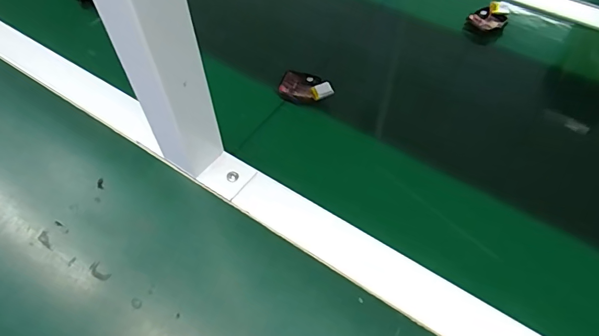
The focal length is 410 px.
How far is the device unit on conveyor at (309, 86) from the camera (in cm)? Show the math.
Edges: (279, 83), (333, 94)
Real span ≈ 5.8 cm
Span in the image = √((333 - 279)² + (94 - 83)²) = 55 px
Distance = focal length · real span / span in the image = 410 · 5.8 / 55 = 43.2 cm
